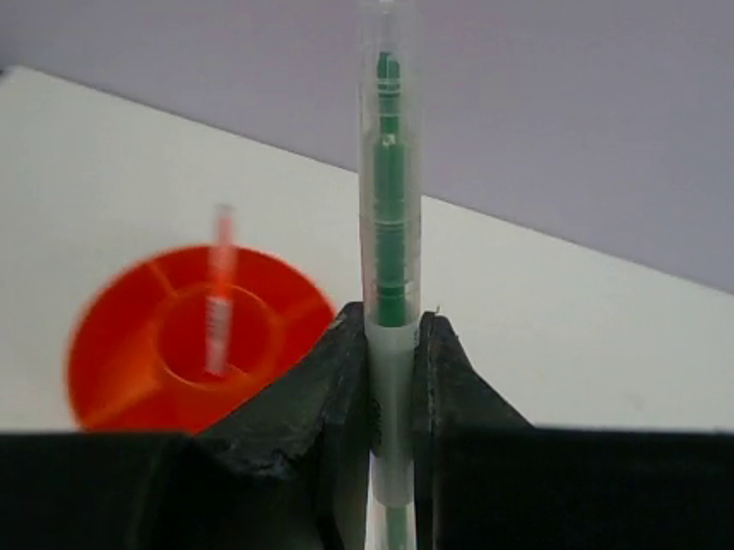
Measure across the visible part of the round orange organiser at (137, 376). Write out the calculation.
Actual span ≈ 14.0 cm
Edges: (76, 417), (283, 262)
Span in the image = sqrt((283 - 76)^2 + (417 - 262)^2) = 259 px
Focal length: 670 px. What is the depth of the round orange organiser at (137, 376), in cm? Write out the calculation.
Distance = focal length * actual span / span in the image = 670 * 14.0 / 259 = 36.2 cm
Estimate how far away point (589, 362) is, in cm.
54.9
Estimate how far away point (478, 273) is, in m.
0.574
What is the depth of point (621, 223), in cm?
59.8
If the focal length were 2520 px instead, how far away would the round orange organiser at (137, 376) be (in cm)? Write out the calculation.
Distance = focal length * actual span / span in the image = 2520 * 14.0 / 259 = 136.2 cm
